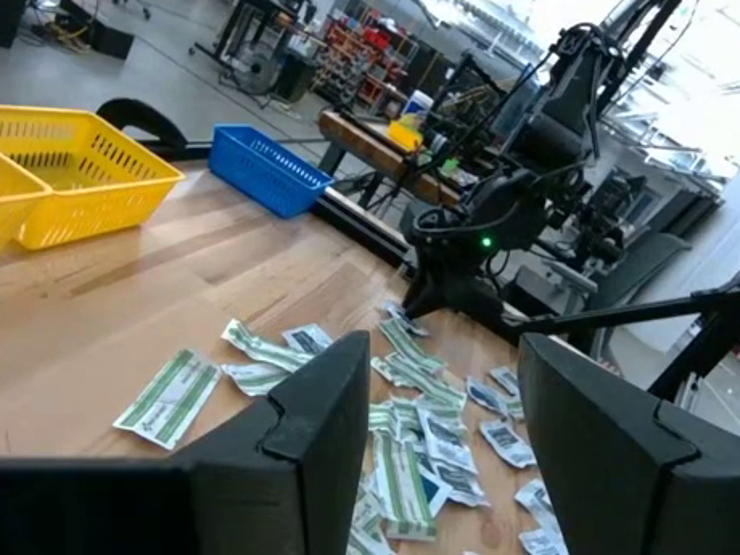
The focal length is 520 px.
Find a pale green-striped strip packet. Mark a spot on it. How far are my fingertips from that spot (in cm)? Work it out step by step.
Where the fingertips would meet: at (445, 361), depth ≈ 11.0 cm
Pale green-striped strip packet: at (160, 415), depth ≈ 30.2 cm
Ahead = object depth − fingertip depth = 30.2 − 11.0 = 19.2 cm
Right of the fingertips ≈ -14.8 cm
Down from the fingertips ≈ 6.6 cm
Distance = √(ahead² + right² + down²) = √(19.2² + (-14.8)² + 6.6²) = 25.1 cm
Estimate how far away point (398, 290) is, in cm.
69.3
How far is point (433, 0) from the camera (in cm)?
398.0
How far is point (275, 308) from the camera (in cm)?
47.9
